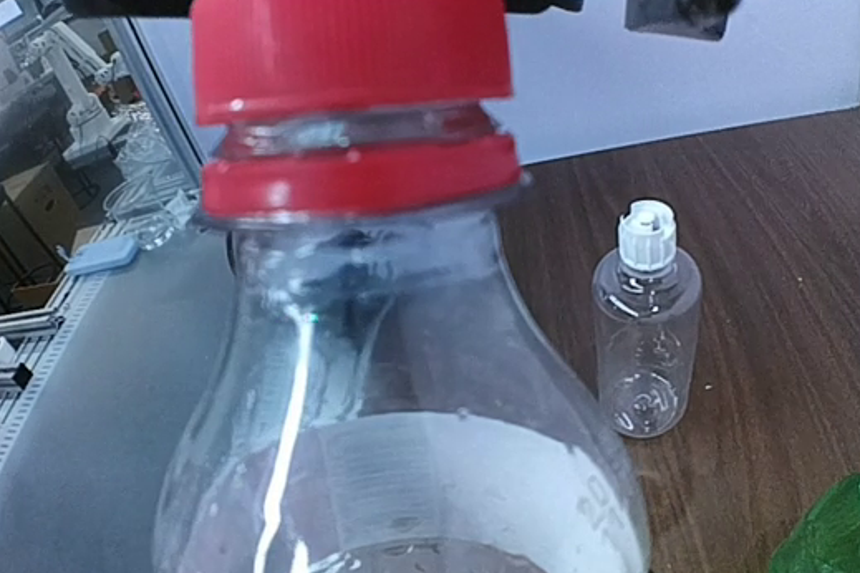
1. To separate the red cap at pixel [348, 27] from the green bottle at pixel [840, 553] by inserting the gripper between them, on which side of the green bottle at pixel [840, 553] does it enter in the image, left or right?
left
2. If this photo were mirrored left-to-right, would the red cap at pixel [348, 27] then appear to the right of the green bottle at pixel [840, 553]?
yes
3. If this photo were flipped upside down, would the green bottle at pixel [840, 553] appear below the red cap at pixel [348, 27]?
no
